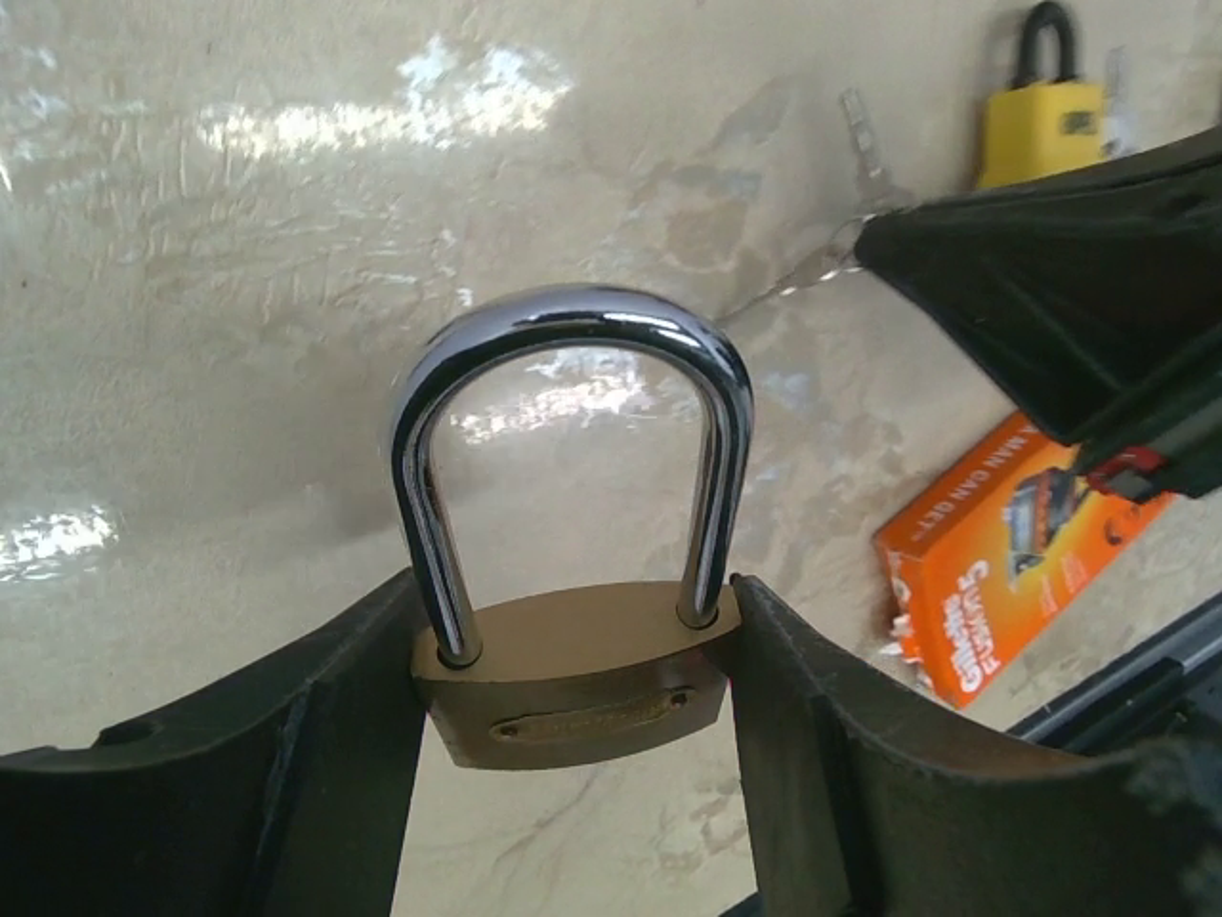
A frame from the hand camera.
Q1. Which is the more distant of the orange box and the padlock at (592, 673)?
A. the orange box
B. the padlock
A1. A.

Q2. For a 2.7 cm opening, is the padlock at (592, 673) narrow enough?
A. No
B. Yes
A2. A.

